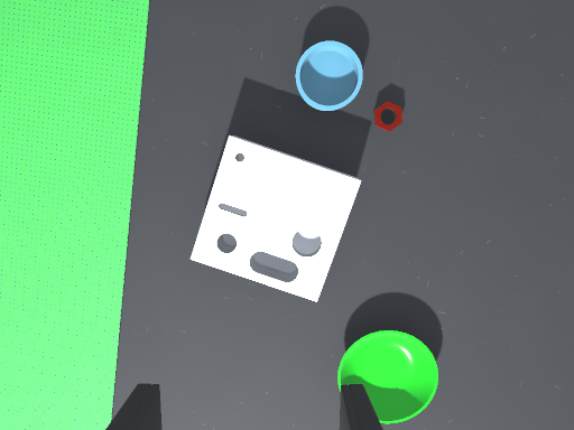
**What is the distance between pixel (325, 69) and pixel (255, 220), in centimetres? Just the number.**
17

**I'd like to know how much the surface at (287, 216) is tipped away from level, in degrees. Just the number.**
0

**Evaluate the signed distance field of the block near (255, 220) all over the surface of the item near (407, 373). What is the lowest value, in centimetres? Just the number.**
6

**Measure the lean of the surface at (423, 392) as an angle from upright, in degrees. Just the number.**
36

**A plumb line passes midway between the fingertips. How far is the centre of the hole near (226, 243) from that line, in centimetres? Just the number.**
6

